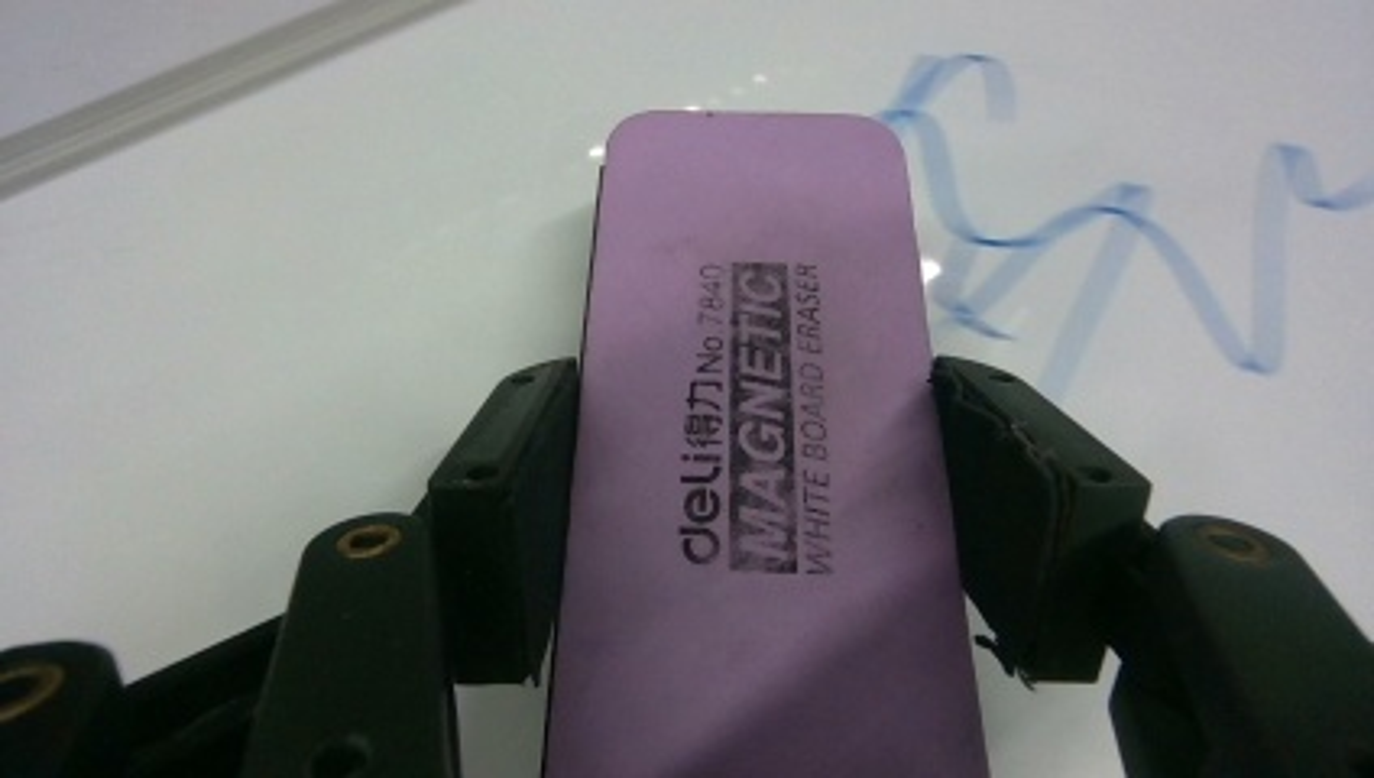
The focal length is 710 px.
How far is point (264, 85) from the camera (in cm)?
16.8
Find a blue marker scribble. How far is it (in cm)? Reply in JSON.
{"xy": [1291, 179], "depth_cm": 14.7}
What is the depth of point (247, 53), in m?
0.173
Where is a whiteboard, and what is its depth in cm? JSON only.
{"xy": [290, 277], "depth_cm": 14.5}
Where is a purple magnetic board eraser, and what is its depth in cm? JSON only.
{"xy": [759, 656], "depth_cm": 7.7}
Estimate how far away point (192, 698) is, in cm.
6.2
